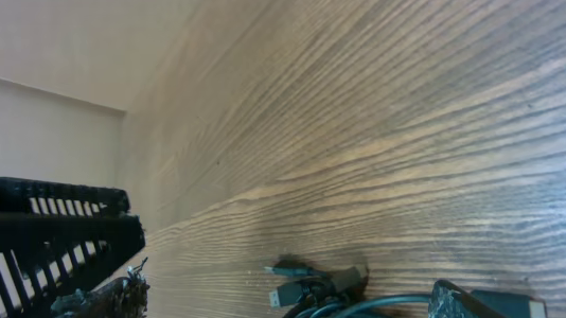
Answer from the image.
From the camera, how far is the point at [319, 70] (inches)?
12.1 inches.

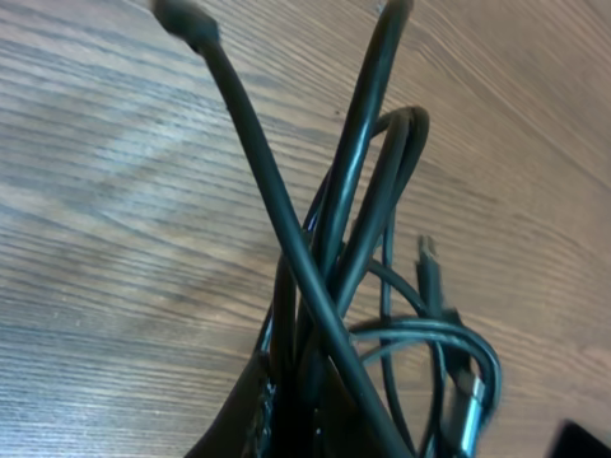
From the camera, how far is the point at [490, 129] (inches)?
16.0 inches.

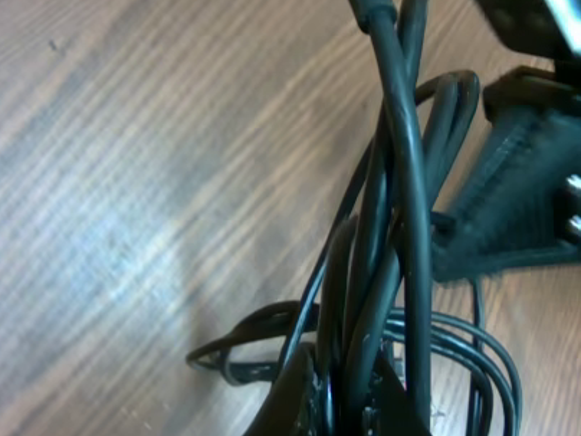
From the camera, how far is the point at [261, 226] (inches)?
12.5 inches.

